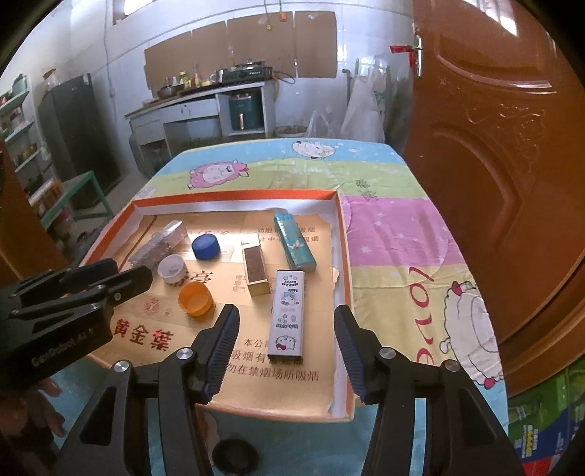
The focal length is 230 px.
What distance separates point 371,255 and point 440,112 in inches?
26.23

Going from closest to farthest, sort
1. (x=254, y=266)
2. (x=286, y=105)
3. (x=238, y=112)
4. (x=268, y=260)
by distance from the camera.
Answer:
1. (x=254, y=266)
2. (x=268, y=260)
3. (x=238, y=112)
4. (x=286, y=105)

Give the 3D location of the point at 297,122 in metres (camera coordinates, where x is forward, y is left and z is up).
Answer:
(1.713, -0.080, 1.093)

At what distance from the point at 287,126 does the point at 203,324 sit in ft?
6.287

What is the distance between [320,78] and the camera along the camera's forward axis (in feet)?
4.763

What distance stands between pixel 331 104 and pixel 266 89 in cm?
61.8

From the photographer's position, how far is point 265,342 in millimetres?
166

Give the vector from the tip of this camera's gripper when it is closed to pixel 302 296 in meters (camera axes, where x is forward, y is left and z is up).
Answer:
(0.051, -0.010, 0.000)

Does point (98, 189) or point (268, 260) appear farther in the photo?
point (98, 189)

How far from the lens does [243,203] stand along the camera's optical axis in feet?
0.896

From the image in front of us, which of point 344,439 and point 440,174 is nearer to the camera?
point 344,439

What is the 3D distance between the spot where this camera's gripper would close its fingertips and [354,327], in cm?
4.6

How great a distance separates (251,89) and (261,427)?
1709mm

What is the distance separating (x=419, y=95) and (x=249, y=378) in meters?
0.973

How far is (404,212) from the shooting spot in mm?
274

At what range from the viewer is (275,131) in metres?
1.644

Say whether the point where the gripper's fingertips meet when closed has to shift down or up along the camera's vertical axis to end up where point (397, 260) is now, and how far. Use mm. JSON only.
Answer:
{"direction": "up", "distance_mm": 26}

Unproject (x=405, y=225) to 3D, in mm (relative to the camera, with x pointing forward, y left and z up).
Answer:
(256, -147, 32)

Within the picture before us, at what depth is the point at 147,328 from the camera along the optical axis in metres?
0.174

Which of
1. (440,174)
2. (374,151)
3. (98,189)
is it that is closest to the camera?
(374,151)

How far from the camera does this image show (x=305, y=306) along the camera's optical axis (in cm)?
18.6

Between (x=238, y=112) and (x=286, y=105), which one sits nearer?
(x=238, y=112)

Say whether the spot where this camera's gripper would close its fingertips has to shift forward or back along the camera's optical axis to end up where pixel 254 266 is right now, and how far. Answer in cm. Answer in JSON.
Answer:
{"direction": "forward", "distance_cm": 6.5}

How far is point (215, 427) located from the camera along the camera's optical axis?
0.118 metres

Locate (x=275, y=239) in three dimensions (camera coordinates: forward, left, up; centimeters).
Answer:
(24.4, 1.4, 1.2)

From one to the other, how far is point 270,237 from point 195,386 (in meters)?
0.194

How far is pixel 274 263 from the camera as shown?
0.724 ft
